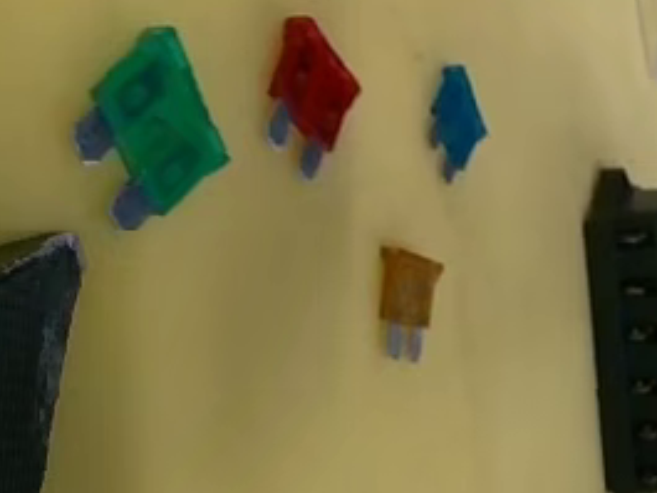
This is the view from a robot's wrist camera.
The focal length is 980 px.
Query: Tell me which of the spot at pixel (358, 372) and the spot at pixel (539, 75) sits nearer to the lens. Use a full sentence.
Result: From the camera's viewpoint, the closer of the spot at pixel (358, 372) and the spot at pixel (539, 75) is the spot at pixel (358, 372).
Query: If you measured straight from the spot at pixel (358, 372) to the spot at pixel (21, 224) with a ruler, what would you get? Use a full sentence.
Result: In the real scene, the spot at pixel (358, 372) and the spot at pixel (21, 224) are separated by 8.0 cm, point to point.
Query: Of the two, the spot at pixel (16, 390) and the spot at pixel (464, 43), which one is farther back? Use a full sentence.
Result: In terms of distance to the camera, between the spot at pixel (16, 390) and the spot at pixel (464, 43) the larger belongs to the spot at pixel (464, 43).
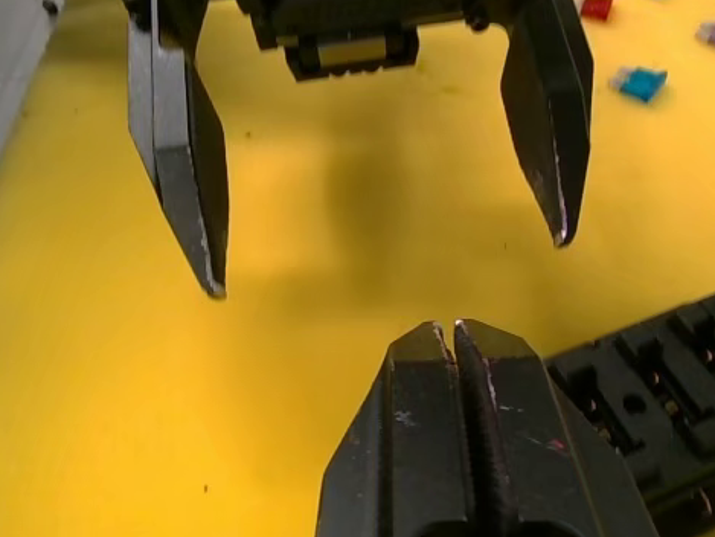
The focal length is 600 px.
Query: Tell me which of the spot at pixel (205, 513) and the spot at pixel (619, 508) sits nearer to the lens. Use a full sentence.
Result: From the camera's viewpoint, the closer of the spot at pixel (205, 513) and the spot at pixel (619, 508) is the spot at pixel (619, 508).
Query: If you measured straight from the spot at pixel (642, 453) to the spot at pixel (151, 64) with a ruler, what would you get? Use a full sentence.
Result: In the real scene, the spot at pixel (642, 453) and the spot at pixel (151, 64) are separated by 13.2 cm, point to point.
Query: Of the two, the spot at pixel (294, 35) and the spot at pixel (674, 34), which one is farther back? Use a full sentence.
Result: In terms of distance to the camera, between the spot at pixel (294, 35) and the spot at pixel (674, 34) the larger belongs to the spot at pixel (674, 34).
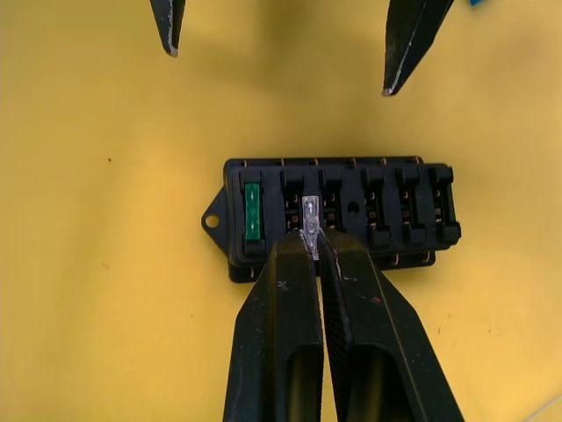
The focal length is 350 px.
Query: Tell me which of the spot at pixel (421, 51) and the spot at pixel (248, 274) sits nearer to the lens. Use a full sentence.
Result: From the camera's viewpoint, the closer of the spot at pixel (421, 51) and the spot at pixel (248, 274) is the spot at pixel (421, 51).
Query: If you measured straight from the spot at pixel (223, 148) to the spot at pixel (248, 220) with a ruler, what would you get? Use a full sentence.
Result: In the real scene, the spot at pixel (223, 148) and the spot at pixel (248, 220) are separated by 3.8 cm, point to point.
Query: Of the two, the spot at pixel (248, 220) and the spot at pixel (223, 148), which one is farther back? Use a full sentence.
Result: In terms of distance to the camera, between the spot at pixel (248, 220) and the spot at pixel (223, 148) the larger belongs to the spot at pixel (223, 148).
